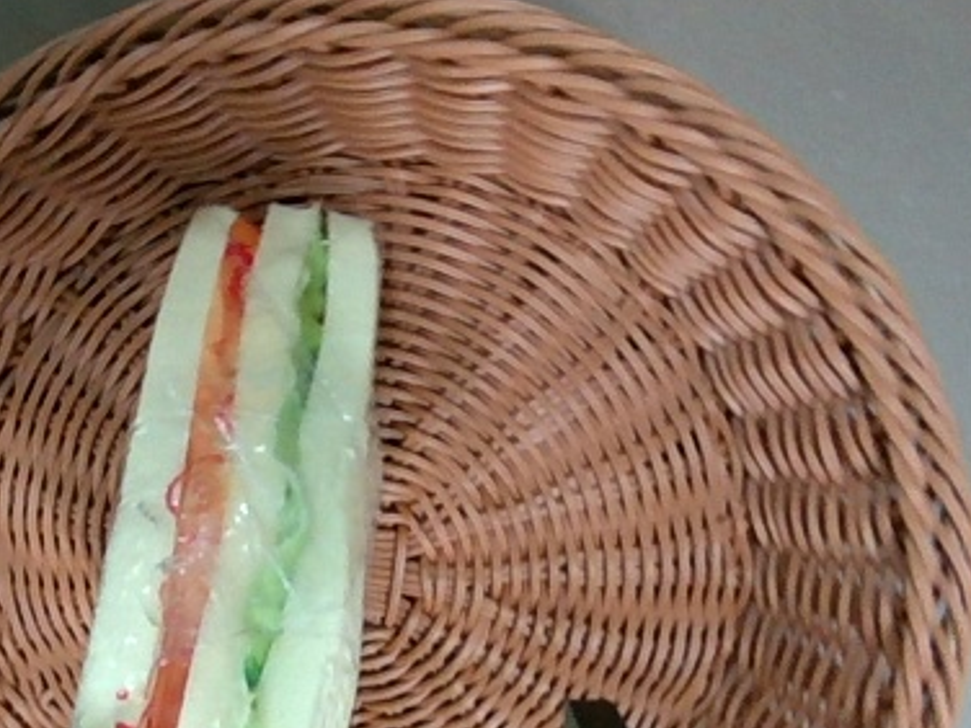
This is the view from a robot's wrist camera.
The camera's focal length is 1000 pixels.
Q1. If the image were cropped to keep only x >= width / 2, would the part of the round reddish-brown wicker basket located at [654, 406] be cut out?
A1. No.

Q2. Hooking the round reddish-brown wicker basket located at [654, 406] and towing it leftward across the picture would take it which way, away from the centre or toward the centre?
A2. Toward the centre.

